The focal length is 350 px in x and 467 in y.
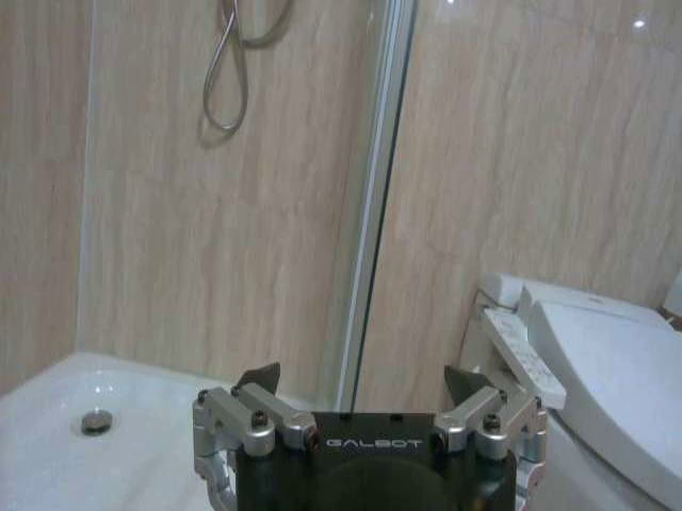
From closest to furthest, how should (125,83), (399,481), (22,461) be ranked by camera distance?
1. (399,481)
2. (22,461)
3. (125,83)

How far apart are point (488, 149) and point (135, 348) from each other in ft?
4.027

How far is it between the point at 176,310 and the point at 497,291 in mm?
980

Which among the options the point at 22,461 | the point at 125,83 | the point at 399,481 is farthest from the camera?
the point at 125,83

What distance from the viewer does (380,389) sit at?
1167 mm

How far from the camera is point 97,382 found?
1.044 m

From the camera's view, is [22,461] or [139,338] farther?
[139,338]

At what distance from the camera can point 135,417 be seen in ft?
3.249

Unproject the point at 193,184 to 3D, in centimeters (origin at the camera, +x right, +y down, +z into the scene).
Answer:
(-47.2, -17.0, 106.0)

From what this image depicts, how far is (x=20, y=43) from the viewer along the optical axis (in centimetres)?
81.5

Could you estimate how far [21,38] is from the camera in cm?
81.6

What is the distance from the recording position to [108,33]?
1006 mm

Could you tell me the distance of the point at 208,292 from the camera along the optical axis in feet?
3.589

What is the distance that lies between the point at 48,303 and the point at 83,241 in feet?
0.544

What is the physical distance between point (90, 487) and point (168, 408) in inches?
10.46

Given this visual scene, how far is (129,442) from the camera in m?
0.920

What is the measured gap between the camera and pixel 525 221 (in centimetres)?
113.0

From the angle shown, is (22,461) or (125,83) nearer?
(22,461)

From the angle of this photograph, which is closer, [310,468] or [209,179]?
[310,468]

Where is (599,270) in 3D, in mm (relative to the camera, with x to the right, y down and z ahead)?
(850, 33, 1157)

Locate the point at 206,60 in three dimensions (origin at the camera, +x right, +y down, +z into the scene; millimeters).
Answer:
(-421, -445, 1029)

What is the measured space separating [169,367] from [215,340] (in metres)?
0.165

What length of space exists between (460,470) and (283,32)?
3.602 feet
